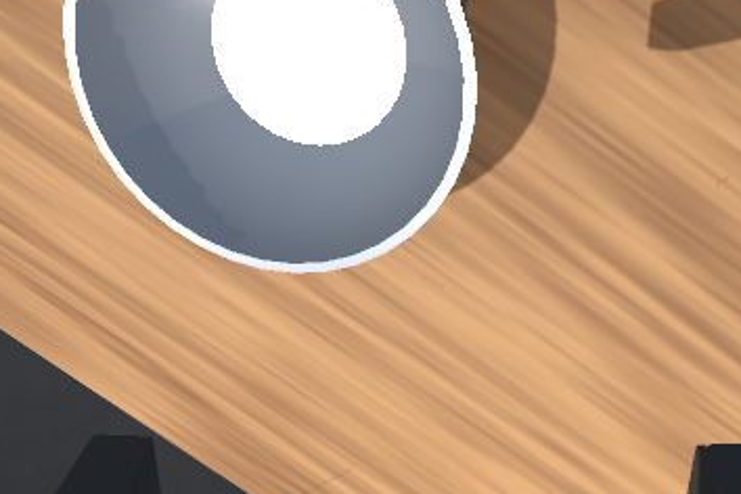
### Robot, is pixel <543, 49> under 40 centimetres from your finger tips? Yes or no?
Yes.

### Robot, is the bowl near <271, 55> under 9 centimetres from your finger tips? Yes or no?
No.

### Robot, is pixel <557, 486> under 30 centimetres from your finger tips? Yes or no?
Yes.

